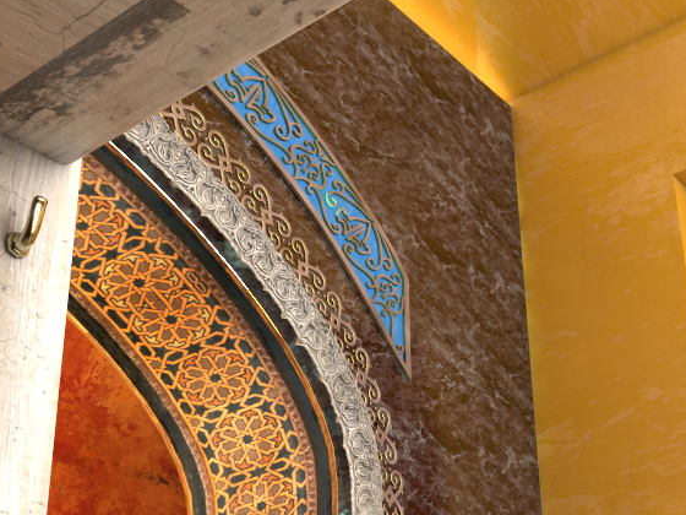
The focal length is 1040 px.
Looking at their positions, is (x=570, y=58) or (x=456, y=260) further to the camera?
(x=570, y=58)

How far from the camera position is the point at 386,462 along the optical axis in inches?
233

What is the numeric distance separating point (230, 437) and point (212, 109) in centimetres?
177

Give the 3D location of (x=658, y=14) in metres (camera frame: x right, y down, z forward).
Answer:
(2.30, -1.83, 7.81)

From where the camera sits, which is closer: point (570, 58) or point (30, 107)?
point (30, 107)

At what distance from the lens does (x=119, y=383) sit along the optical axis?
8691mm

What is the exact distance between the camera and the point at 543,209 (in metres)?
8.03

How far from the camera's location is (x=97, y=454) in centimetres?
852

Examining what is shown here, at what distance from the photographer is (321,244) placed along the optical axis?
619cm

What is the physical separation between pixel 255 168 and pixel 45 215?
3951 mm

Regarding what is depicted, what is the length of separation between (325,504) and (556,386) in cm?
239

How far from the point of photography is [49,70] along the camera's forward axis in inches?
74.5

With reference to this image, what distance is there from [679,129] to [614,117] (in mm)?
607

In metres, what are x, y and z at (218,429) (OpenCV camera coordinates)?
(-0.68, 0.98, 6.11)

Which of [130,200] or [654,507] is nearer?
[130,200]

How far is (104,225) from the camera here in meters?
5.66

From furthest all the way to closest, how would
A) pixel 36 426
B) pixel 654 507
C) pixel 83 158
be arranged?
1. pixel 654 507
2. pixel 83 158
3. pixel 36 426

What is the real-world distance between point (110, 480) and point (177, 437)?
2479 mm

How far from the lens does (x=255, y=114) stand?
20.1 ft

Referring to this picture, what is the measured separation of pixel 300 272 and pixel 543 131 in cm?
317

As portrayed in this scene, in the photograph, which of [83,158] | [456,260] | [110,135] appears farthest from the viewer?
[456,260]

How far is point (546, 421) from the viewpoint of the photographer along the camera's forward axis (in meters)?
7.26

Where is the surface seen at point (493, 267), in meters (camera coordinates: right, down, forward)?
(1.06, 0.06, 7.60)
